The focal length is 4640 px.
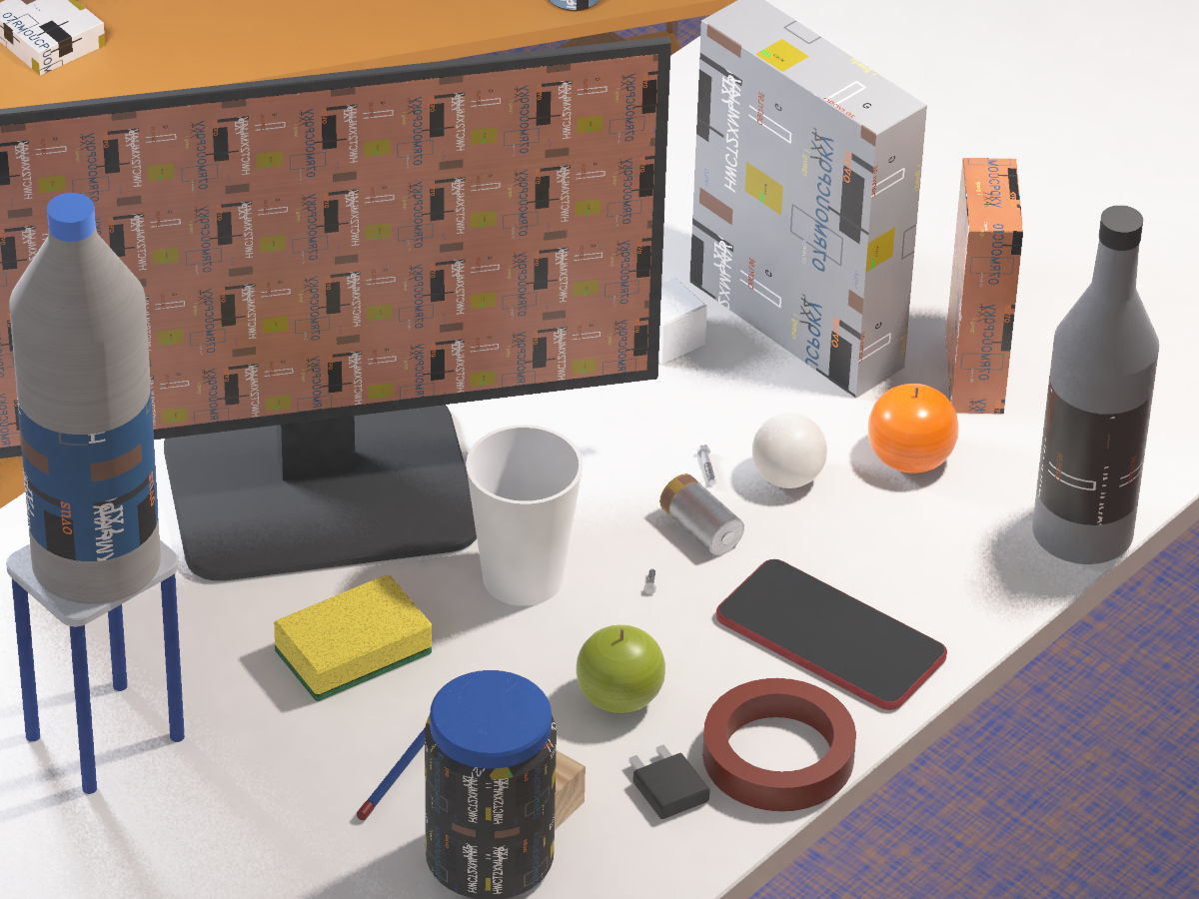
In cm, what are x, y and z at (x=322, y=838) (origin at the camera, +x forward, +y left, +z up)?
(321.8, 19.2, -27.0)

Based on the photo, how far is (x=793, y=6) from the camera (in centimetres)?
393.3

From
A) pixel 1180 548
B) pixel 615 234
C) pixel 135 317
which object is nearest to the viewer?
pixel 135 317

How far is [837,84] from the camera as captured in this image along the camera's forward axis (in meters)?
3.43

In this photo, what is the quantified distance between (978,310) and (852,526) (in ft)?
0.62

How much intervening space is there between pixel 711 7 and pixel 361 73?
1151 millimetres

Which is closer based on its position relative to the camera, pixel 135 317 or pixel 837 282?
pixel 135 317

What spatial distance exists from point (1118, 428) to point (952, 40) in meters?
0.65

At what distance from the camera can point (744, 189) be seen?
3548mm

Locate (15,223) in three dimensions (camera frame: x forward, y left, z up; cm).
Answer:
(324.1, 40.8, 15.8)

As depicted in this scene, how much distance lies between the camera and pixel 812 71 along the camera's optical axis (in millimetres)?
3445

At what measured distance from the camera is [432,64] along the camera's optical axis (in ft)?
10.59

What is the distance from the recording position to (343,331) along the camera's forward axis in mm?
3370

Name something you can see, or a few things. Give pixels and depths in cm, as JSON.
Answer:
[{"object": "bottle", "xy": [1098, 407], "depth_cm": 333.1}]

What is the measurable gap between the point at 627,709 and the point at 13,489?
1393mm

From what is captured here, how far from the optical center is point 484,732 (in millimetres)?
3094

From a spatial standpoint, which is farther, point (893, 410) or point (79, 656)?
point (893, 410)

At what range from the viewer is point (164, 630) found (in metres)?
3.21
